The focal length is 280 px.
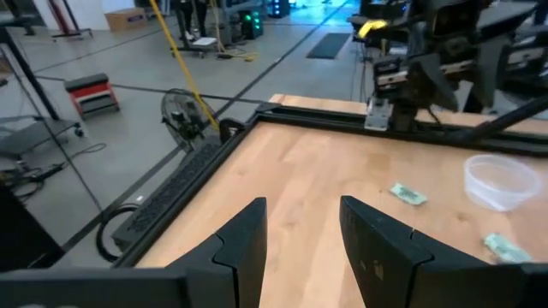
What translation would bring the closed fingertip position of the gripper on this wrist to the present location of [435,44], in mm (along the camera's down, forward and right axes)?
(-153, 215, 178)

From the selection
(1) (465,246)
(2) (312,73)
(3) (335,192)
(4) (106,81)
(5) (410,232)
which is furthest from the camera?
(2) (312,73)

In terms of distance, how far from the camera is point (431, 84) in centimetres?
30.9

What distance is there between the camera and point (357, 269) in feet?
0.29

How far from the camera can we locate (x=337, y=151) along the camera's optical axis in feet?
2.07

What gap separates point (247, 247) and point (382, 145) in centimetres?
62.8

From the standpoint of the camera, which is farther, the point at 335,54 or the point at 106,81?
the point at 335,54

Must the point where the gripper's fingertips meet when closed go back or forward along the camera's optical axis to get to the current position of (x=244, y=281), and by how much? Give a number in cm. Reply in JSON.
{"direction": "back", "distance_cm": 4.4}

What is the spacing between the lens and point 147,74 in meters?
3.95

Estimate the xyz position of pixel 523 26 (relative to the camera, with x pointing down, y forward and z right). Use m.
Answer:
(-0.144, 0.302, 0.272)

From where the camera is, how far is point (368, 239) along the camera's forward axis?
0.261 feet

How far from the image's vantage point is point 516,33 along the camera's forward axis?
29.9 cm

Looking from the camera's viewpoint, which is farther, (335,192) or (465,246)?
(335,192)

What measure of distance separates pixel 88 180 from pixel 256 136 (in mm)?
1938

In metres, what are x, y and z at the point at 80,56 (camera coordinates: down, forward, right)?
(-1.792, 4.894, -3.501)

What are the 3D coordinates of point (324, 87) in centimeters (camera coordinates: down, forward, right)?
(-79.6, 317.3, 55.6)

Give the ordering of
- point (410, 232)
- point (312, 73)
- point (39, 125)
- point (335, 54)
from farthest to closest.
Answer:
1. point (335, 54)
2. point (312, 73)
3. point (39, 125)
4. point (410, 232)

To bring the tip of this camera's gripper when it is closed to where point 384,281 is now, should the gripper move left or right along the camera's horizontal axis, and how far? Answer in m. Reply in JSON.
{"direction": "right", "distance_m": 0.018}

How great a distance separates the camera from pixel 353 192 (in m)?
0.52

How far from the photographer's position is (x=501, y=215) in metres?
0.46

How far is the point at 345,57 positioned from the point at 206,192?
12.909 feet

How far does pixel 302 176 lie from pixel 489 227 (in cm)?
32.1

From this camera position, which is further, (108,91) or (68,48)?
(68,48)

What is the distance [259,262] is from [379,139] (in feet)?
2.06

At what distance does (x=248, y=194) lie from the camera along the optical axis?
0.53 metres

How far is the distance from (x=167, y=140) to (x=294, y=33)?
3.83m

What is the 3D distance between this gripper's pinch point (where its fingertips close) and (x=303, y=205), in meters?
0.40
